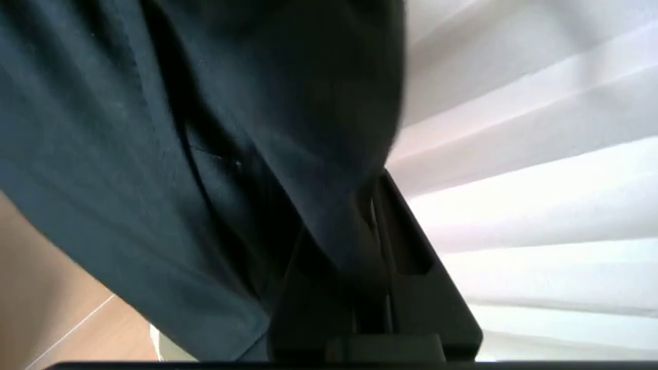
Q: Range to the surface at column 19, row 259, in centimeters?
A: 78.8 centimeters
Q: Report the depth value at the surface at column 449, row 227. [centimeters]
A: 77.6 centimeters
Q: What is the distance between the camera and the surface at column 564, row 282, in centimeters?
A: 66.2 centimeters
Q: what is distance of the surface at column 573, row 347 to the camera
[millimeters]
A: 753 millimeters
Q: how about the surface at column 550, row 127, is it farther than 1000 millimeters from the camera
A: no
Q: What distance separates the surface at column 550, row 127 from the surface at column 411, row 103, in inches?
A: 9.4 inches
